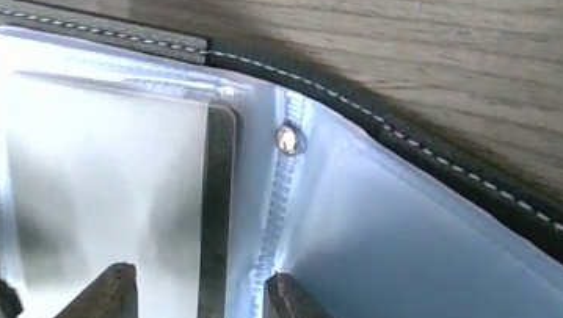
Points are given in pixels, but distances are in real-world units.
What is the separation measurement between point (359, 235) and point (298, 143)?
22mm

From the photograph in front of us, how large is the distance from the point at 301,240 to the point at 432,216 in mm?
34

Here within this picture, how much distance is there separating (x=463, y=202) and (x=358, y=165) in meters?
0.02

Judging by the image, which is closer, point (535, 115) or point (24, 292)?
point (535, 115)

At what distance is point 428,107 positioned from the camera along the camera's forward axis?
117 millimetres

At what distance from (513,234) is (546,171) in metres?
0.01

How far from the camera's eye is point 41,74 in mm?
149

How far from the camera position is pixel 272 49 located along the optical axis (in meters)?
0.14

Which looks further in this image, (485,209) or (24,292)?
(24,292)

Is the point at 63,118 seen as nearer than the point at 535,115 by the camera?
No

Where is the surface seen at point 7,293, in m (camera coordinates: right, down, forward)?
(-0.063, 0.031, 0.148)

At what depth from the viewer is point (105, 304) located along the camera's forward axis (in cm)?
11.1

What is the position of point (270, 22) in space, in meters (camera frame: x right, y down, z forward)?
(-0.003, -0.027, 0.141)

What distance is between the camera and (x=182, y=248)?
15.3 centimetres

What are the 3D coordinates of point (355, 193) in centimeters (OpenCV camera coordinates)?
(1.3, 0.7, 12.9)

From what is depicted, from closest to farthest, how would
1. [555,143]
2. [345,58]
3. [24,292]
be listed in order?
[555,143] → [345,58] → [24,292]

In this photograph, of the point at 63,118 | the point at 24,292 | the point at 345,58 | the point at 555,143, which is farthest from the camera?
the point at 24,292

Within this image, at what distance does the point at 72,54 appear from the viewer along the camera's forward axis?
0.14 m

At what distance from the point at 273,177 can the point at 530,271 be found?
56 mm

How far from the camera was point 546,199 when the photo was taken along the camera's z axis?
10.4 cm

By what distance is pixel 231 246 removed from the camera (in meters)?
0.15

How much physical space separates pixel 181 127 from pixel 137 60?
0.02 meters

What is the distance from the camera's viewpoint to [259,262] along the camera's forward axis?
154 mm
